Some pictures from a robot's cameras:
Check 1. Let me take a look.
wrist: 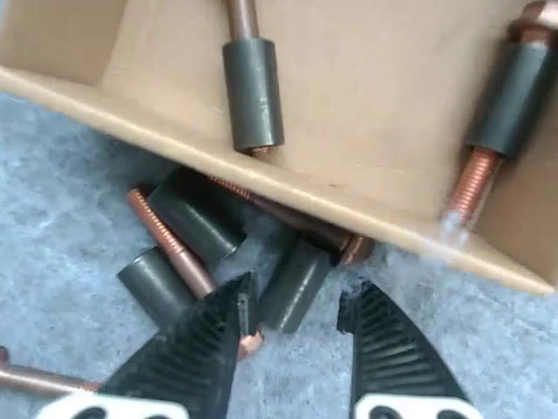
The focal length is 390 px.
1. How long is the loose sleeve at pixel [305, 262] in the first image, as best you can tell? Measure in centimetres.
3
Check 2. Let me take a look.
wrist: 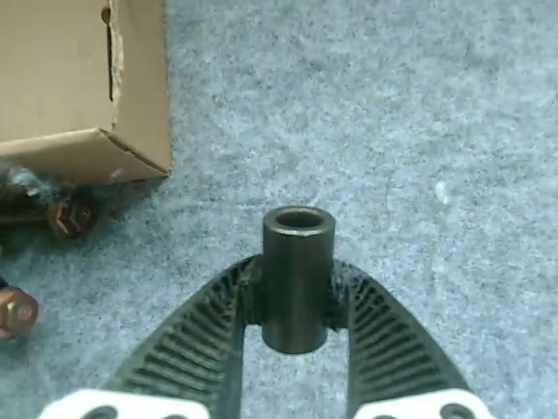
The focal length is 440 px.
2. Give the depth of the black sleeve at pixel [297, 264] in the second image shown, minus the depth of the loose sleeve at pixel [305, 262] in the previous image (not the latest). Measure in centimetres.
-4
